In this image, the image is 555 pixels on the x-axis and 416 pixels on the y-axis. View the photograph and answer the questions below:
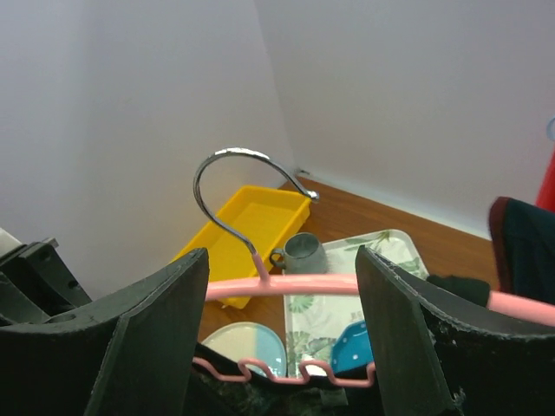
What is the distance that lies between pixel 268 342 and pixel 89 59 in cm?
67.9

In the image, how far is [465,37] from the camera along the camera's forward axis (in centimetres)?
59.2

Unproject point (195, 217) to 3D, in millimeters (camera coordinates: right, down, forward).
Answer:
(-255, 14, 979)

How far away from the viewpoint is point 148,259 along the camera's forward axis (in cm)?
91.6

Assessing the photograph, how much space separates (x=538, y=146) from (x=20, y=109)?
958 millimetres

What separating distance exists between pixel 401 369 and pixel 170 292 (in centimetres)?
6.8

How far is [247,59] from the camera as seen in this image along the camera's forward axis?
3.049 ft

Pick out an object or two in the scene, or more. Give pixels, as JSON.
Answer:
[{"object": "pink bar", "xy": [286, 284]}]

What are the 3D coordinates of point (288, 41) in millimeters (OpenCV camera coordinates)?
(10, -449, 885)

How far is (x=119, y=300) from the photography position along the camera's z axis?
0.285 feet

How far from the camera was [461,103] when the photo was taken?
26.10 inches

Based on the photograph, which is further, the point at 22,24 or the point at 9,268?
the point at 22,24

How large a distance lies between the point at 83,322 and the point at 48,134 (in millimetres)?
766

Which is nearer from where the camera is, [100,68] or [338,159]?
[100,68]

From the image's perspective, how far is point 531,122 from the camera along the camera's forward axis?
59.5 centimetres

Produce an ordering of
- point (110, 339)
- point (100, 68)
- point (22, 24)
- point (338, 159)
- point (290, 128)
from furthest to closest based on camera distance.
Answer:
point (290, 128) → point (338, 159) → point (100, 68) → point (22, 24) → point (110, 339)

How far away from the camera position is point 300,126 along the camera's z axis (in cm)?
105.6

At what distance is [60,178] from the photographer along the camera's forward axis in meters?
0.71
